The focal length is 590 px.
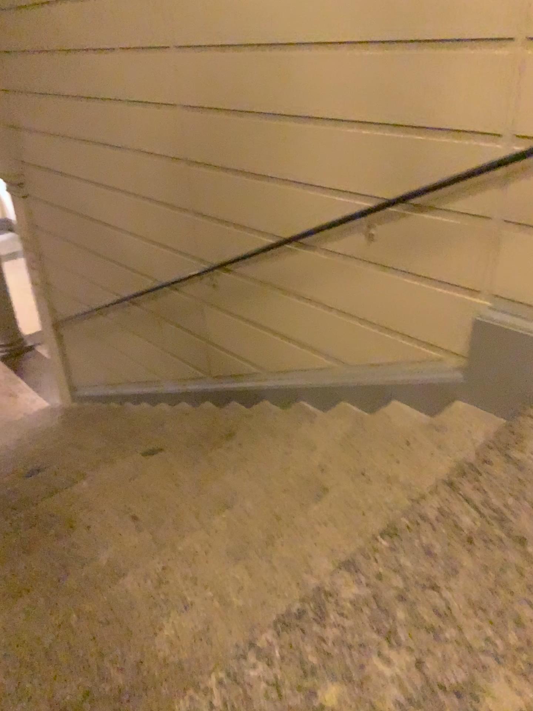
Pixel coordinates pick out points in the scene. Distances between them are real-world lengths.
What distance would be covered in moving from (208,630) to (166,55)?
2987mm

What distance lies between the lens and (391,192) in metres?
2.54

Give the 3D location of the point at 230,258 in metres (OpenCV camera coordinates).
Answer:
(-0.21, -0.54, 3.58)

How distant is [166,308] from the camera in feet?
14.4

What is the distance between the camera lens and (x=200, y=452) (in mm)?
3236

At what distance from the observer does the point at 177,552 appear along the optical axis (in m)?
2.14

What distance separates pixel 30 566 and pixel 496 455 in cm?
189

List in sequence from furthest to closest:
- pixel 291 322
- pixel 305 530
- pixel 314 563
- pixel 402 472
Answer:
pixel 291 322 > pixel 402 472 > pixel 305 530 > pixel 314 563

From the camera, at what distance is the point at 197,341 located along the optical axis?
423cm

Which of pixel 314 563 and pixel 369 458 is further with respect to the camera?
pixel 369 458

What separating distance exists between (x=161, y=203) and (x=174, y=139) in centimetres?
49

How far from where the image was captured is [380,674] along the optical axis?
136 cm

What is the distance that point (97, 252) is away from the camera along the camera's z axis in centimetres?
486

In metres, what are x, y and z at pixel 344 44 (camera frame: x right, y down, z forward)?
(0.33, -1.25, 2.45)

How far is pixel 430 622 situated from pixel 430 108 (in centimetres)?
179

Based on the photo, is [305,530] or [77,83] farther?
[77,83]

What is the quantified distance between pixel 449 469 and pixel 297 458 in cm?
77

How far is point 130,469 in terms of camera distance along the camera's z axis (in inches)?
131

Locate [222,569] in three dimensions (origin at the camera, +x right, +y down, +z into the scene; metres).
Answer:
(-0.14, 0.72, 1.92)

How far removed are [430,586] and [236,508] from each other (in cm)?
93

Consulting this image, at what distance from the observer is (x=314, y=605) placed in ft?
5.06

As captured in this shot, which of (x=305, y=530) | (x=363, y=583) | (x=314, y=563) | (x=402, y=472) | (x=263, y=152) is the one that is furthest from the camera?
(x=263, y=152)
